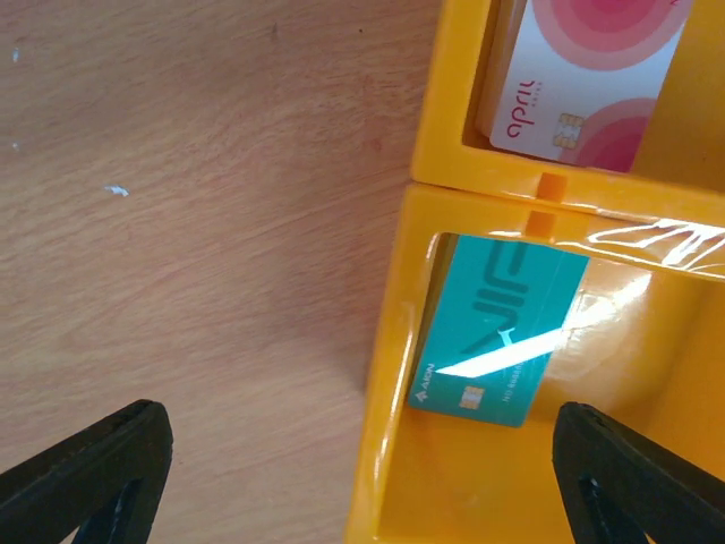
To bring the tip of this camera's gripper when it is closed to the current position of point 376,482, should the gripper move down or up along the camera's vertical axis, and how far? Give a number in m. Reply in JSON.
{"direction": "down", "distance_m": 0.031}

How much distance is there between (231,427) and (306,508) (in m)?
0.062

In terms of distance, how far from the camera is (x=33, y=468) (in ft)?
0.214

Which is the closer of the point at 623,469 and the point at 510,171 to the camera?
the point at 623,469

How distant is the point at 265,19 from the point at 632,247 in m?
0.149

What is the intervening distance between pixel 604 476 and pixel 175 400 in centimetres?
19.5

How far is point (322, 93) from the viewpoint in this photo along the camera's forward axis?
0.576 ft

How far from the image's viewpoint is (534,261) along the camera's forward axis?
0.575 ft

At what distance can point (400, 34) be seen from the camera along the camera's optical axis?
170 mm

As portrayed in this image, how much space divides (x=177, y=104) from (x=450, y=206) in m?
0.125

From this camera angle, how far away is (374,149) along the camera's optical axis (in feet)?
0.598

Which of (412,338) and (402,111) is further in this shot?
(402,111)

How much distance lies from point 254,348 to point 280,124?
10.1 centimetres

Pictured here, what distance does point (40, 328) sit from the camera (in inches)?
7.99

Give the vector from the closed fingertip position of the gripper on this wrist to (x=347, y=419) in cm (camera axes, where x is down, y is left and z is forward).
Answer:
(4.1, 0.6, 12.4)

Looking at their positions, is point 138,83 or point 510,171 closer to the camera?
point 510,171

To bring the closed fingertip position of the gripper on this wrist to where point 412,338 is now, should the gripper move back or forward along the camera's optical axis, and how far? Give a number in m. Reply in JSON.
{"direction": "forward", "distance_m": 0.026}

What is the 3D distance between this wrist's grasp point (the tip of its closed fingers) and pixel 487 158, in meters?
0.070

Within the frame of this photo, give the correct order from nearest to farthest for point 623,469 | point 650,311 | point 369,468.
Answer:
point 623,469, point 369,468, point 650,311

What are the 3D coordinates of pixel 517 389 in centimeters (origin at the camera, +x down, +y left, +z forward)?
(5.2, -6.9, 19.2)

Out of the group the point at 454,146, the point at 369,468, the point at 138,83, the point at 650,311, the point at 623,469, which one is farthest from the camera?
the point at 650,311

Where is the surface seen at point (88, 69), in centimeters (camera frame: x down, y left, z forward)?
(-7.8, 10.6, 17.2)

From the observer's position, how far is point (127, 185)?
0.185 metres

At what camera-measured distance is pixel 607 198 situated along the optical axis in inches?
4.37

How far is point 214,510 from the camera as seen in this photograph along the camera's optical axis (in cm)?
23.4

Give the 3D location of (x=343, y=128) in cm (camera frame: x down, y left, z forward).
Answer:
(-5.7, 0.6, 18.0)

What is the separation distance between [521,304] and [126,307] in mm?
173
